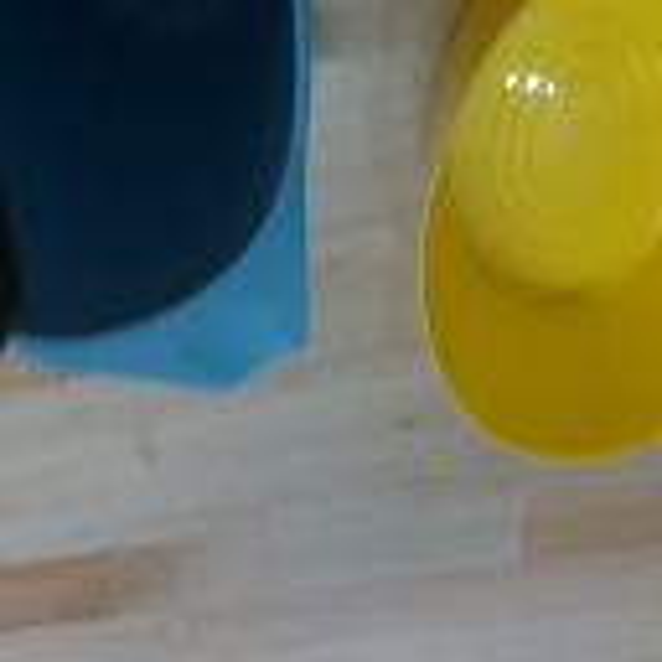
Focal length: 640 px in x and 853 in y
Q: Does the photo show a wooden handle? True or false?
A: False
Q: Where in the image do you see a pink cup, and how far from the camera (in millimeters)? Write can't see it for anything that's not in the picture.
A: can't see it
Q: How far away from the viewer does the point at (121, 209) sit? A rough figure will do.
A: 139 mm.
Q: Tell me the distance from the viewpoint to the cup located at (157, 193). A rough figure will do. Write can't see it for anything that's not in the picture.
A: Around 143 mm.
